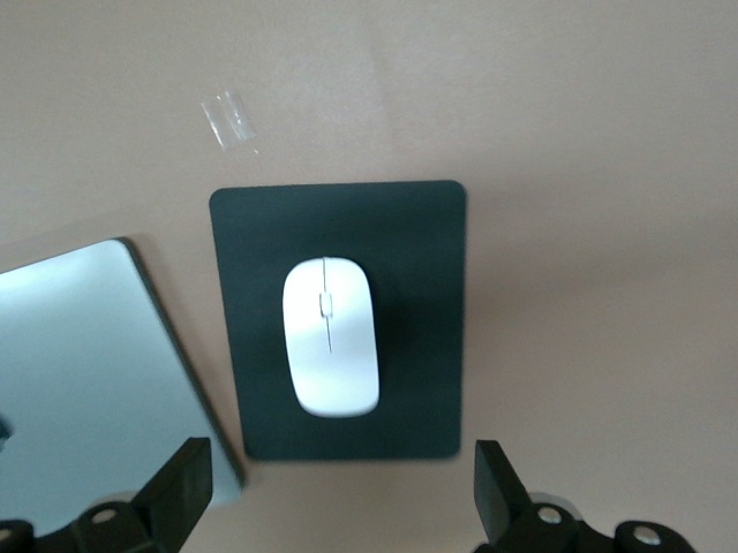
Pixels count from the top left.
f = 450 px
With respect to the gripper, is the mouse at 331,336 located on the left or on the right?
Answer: Left
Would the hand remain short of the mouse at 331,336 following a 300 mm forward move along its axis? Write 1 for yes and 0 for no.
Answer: 0
